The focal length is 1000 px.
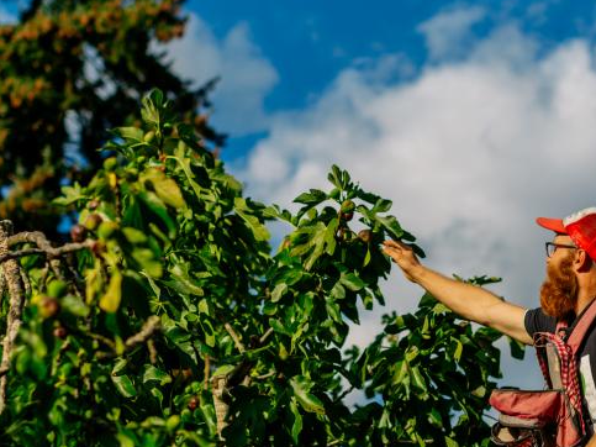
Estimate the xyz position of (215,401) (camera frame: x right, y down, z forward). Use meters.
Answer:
(-0.31, 0.68, 3.86)

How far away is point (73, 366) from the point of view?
8.09ft

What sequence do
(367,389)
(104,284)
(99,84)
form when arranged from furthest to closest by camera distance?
(99,84), (367,389), (104,284)

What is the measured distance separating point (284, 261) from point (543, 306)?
3.35ft

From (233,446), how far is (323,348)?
1.84 ft

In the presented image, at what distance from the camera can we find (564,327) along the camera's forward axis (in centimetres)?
370

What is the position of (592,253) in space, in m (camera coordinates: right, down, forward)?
(1.09, 0.11, 3.65)

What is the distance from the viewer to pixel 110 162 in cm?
248

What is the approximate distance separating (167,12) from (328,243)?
17253 millimetres

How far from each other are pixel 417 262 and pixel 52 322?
2330mm

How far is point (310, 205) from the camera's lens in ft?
13.0

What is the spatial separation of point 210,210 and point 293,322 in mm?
548

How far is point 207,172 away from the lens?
397cm

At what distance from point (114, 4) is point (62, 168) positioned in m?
3.42

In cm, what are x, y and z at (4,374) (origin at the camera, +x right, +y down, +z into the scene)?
(-76, 39, 266)

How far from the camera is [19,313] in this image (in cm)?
289

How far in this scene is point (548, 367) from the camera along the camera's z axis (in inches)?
141

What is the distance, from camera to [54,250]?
8.49ft

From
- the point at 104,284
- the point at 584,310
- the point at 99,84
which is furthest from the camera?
the point at 99,84

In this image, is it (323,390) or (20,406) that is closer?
(20,406)

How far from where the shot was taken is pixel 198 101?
22.1 metres

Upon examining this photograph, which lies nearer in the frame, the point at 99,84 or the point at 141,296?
the point at 141,296

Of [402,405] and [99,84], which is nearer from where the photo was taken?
[402,405]
